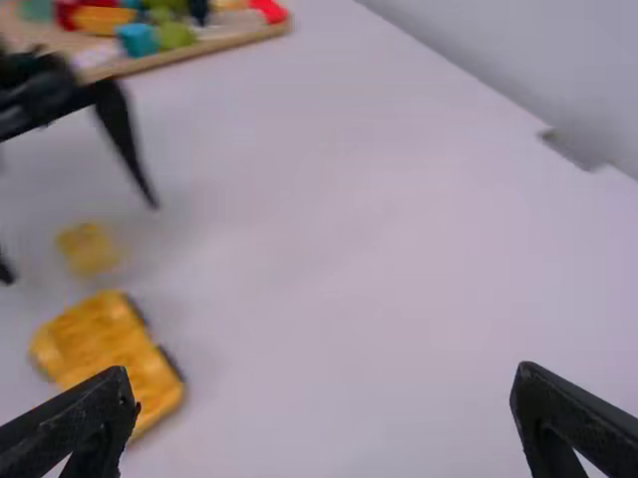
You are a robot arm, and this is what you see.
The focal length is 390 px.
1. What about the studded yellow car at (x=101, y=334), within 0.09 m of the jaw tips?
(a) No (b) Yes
(a) No
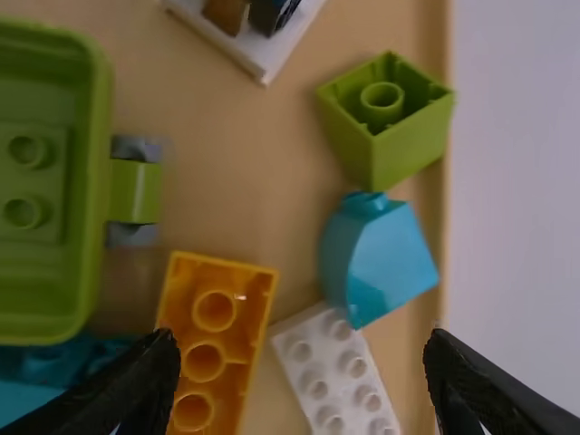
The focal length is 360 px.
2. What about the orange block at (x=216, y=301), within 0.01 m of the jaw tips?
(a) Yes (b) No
(b) No
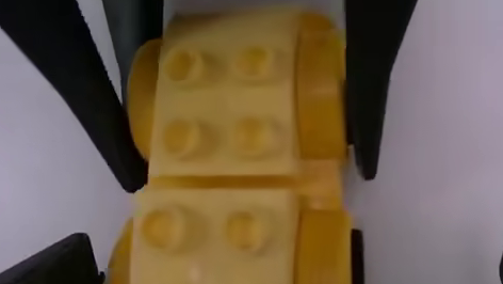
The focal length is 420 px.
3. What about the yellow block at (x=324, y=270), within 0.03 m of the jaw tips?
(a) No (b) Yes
(b) Yes
